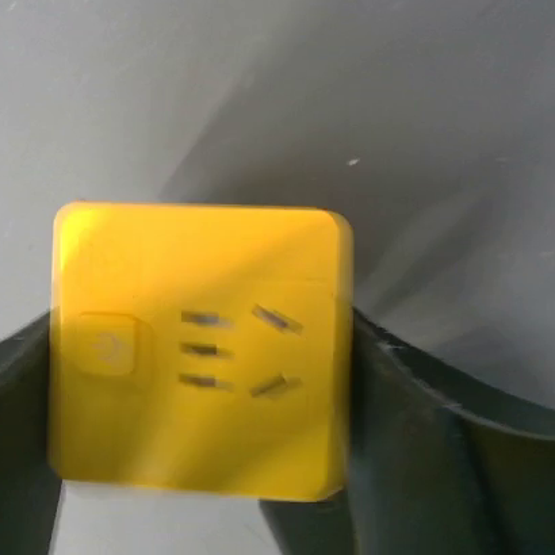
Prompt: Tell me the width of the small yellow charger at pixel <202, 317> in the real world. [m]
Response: Around 0.060 m

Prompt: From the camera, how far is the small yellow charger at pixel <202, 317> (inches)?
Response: Around 4.0 in

